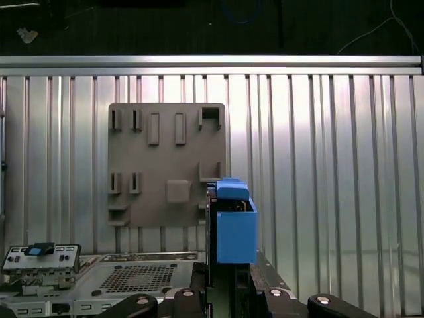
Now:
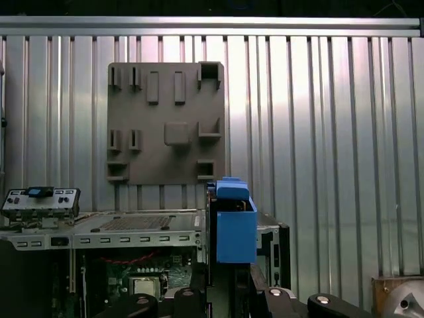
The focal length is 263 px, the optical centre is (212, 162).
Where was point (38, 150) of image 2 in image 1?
[39, 192]
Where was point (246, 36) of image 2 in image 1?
[247, 75]
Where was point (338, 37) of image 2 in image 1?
[339, 75]
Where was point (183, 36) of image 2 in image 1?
[183, 75]
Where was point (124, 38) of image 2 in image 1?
[125, 77]
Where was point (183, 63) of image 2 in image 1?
[184, 104]
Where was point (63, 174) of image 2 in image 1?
[63, 215]
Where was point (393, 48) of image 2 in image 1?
[394, 85]
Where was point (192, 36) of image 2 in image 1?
[193, 74]
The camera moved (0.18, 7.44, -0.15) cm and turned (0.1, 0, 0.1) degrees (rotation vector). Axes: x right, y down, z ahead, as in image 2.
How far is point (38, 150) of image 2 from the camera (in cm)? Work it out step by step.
In image 1: (39, 192)
Lens distortion: small
With the camera's turn undone = (39, 192) rotated by (-0.1, 0, -0.1) degrees = (39, 193)
Disparity in y = 193 - 150 = 43 px
Pixels from centre = 193 - 162 = 31 px
Depth = (focal length × move down - pixels from centre × move ahead) / disparity = (263 × 7.44 - 31 × (-0.15)) / 43 = (1956.72 - (-4.65)) / 43 = 1961.37 / 43 = 45.6 cm
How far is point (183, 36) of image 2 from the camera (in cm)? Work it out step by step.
In image 1: (183, 75)
Lens distortion: small
With the camera's turn undone = (183, 75) rotated by (-0.1, 0, -0.1) degrees = (183, 76)
Disparity in y = 76 - 36 = 40 px
Pixels from centre = 76 - 162 = -86 px
Depth = (focal length × move down - pixels from centre × move ahead) / disparity = (263 × 7.44 - (-86) × (-0.15)) / 40 = (1956.72 - 12.9) / 40 = 1943.82 / 40 = 48.6 cm
